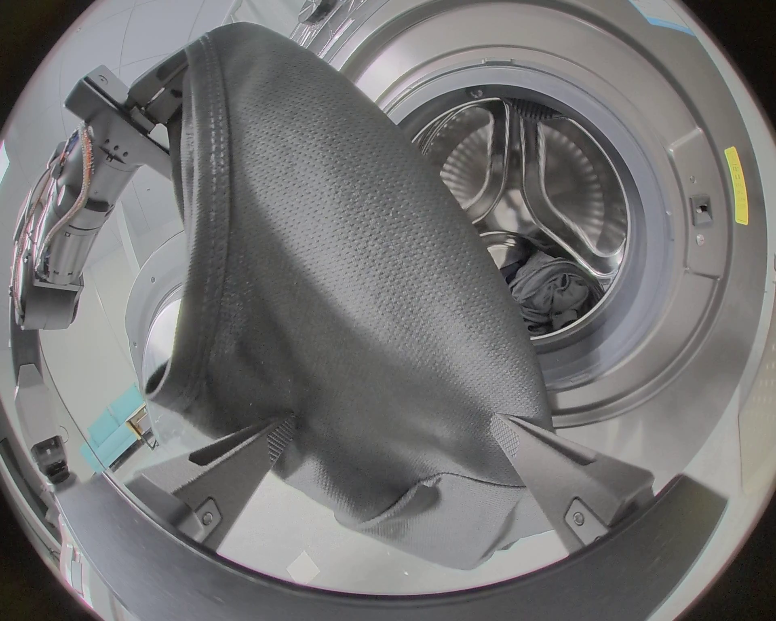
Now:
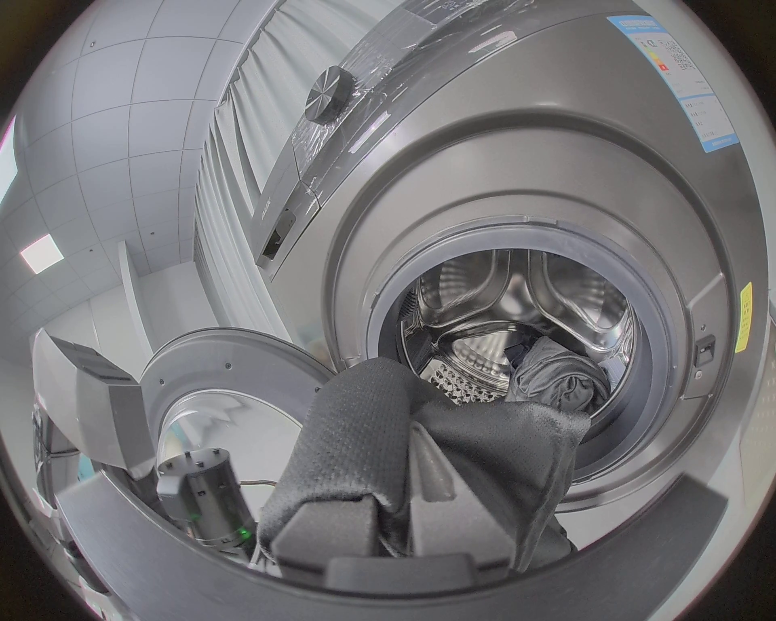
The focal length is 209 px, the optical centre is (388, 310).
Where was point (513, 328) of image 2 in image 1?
[511, 242]
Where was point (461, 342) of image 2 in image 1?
hidden
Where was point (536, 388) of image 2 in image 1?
[528, 293]
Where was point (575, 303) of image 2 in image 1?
[575, 223]
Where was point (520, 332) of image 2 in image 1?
[517, 248]
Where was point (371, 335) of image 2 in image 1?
hidden
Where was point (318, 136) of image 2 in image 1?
[310, 35]
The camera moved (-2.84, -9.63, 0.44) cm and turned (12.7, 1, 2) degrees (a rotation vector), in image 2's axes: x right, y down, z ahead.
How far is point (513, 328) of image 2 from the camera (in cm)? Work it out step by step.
Same point in image 1: (511, 242)
Lens distortion: too large to triangulate
Depth by eye: about 41.2 cm
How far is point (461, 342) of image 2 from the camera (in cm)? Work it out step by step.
Same point in image 1: hidden, so can't triangulate
Depth by eye: about 52.2 cm
